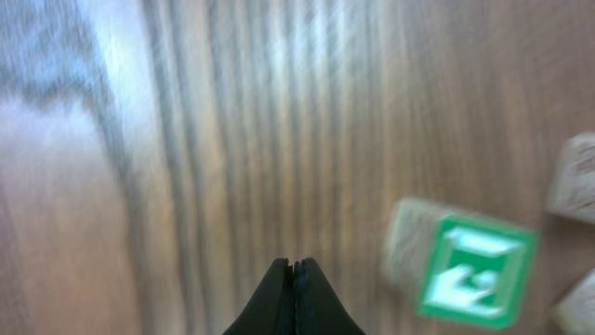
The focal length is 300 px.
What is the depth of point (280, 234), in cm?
11.3
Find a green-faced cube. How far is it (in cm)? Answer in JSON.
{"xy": [480, 263], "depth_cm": 9.0}
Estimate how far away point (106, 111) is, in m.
0.107
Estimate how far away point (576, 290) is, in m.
0.118
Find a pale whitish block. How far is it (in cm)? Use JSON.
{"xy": [571, 204], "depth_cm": 11.1}
